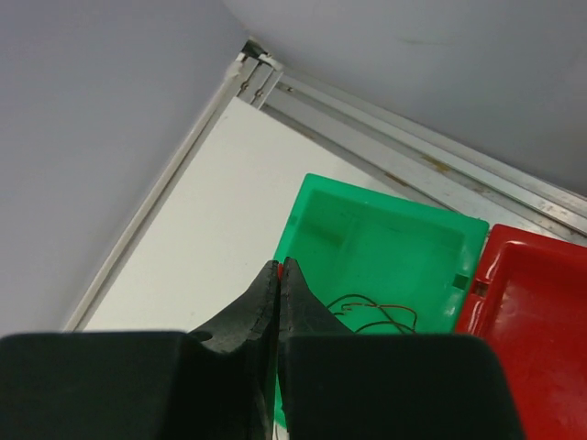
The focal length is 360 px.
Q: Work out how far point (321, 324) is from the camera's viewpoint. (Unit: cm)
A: That's 8.3 cm.
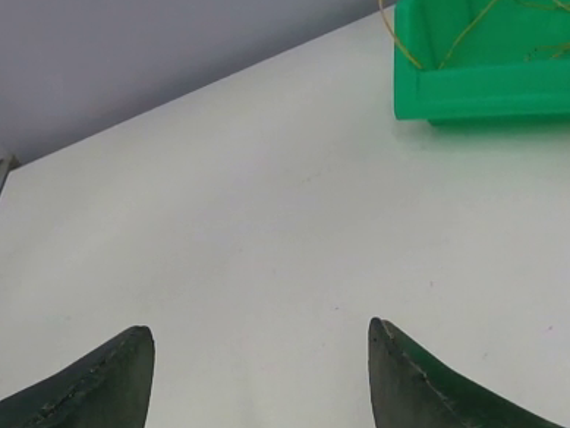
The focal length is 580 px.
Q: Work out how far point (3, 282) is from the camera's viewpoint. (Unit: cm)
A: That's 44.1 cm.
